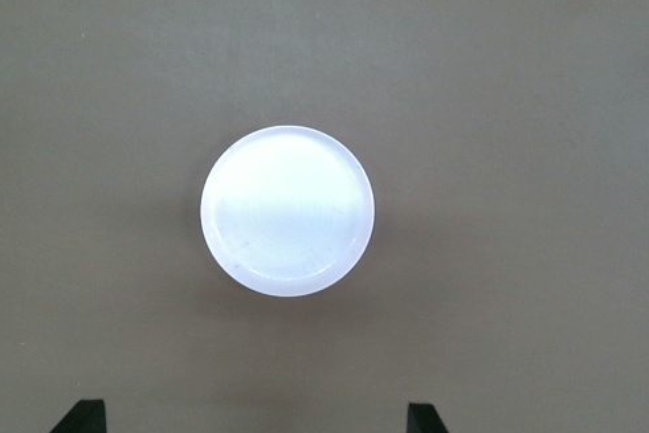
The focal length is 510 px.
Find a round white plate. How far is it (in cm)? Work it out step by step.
Position in the image: (286, 203)
Edges: (201, 211), (374, 211)
Size in pixels = 374 - 201 = 173 px
Physical size ≈ 18.4 cm
Distance = focal length * physical size / size in pixels = 510 * 18.4 / 173 = 54.2 cm
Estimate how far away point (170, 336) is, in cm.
58.4
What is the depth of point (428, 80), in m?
0.542
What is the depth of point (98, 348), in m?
0.585
